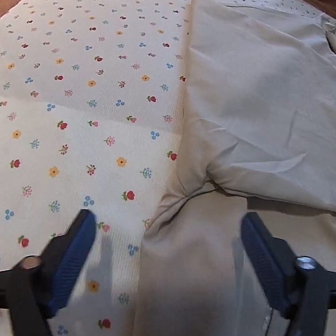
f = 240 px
Tell me the distance from the camera to the beige jacket at pixel (x=286, y=104).
A: 46 mm
B: 215 mm
C: 468 mm
D: 99 mm
B
How far from the beige jacket at pixel (x=286, y=104) is pixel (x=198, y=77)?
A: 45 mm
B: 95 mm
B
How far from the camera would you say pixel (x=103, y=61) is?
A: 106 mm
B: 199 mm
B
As seen in the photo, which lies farther from the camera: pixel (x=198, y=77) or pixel (x=39, y=114)?
A: pixel (x=39, y=114)
B: pixel (x=198, y=77)
B
Estimate the true distance between pixel (x=265, y=77) and pixel (x=91, y=12).
A: 97 mm
B: 209 mm
C: 454 mm
B
Let me know the depth of pixel (x=167, y=308).
A: 461 mm
B: 230 mm
C: 57 mm
D: 115 mm
D
